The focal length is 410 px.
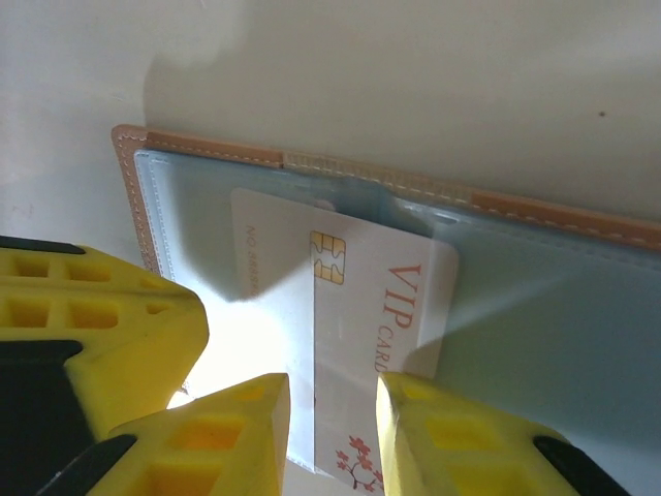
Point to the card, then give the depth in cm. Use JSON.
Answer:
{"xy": [356, 310], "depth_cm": 9.4}

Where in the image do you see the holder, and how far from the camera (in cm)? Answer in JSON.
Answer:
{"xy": [207, 150], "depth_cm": 10.6}

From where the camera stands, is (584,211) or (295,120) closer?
(584,211)

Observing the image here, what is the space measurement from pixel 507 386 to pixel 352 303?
1.45 inches

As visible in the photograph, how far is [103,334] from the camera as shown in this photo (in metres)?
0.08

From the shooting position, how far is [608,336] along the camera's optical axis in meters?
0.07

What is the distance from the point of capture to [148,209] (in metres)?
0.12

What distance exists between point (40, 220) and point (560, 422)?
0.21m

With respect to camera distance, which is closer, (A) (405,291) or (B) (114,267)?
(A) (405,291)

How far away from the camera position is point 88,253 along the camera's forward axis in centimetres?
11.0

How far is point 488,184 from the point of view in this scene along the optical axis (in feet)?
0.24

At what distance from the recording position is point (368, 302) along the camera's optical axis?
0.301ft

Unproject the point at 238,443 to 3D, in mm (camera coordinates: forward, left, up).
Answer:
(62, 14, -30)

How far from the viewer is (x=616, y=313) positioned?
0.219ft

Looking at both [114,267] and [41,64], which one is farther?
[41,64]

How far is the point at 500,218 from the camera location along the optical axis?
0.07 m

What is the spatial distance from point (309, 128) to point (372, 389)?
6.5 cm

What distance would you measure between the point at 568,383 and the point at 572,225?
3.1cm

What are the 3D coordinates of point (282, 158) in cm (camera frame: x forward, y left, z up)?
(9.6, 1.1, 2.1)
